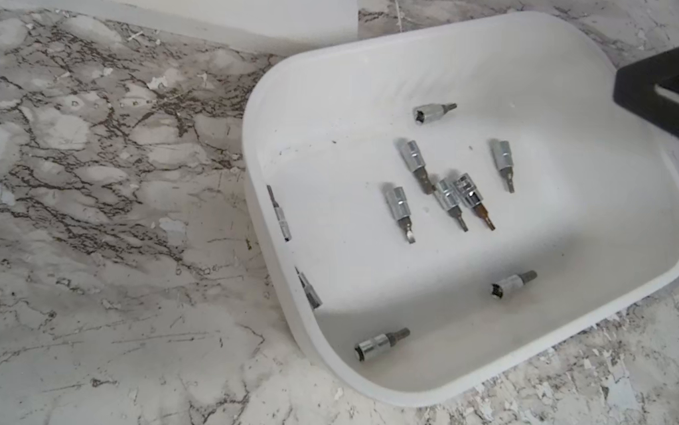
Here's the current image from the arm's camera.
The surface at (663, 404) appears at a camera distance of 0.322 m.
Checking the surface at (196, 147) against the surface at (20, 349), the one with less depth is the surface at (20, 349).
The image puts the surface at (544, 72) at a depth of 0.326 m.
